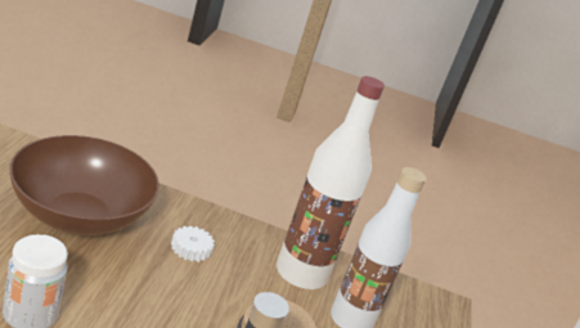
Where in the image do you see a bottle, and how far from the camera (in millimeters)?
[378, 257], 935 millimeters

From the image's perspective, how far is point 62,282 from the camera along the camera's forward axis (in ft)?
2.707

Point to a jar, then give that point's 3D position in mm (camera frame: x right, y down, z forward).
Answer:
(35, 283), at (-268, 126, 798)

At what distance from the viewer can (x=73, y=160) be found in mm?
1088

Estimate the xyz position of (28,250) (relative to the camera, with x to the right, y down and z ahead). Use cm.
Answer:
(-27.9, 9.2, 80.8)

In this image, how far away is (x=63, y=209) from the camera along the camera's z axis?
1.031 meters

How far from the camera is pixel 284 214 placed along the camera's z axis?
9.001ft

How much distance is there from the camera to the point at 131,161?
1.092 metres

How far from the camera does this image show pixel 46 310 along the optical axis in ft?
2.711

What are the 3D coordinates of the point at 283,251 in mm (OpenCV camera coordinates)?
(-9, 120, 1047)

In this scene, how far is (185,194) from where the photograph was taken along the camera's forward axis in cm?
115.1

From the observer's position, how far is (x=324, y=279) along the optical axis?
41.34 inches

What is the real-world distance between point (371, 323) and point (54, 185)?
474 millimetres
